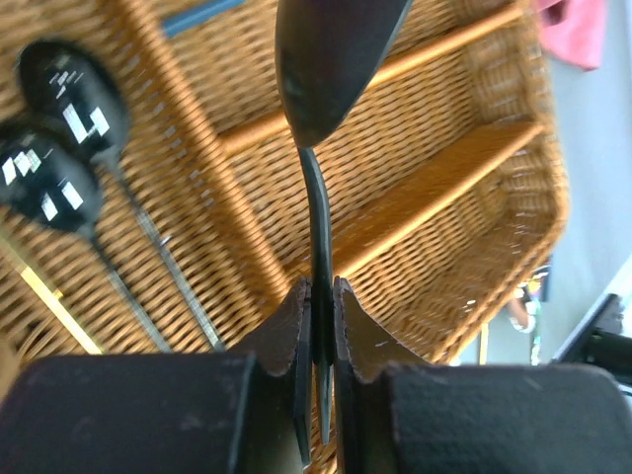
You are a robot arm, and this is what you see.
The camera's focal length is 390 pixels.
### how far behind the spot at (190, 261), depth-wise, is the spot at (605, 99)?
29.1 cm

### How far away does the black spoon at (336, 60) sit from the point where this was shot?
8.2 cm

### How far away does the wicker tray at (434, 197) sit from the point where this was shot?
24.8 cm

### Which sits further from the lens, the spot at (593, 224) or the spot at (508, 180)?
the spot at (593, 224)

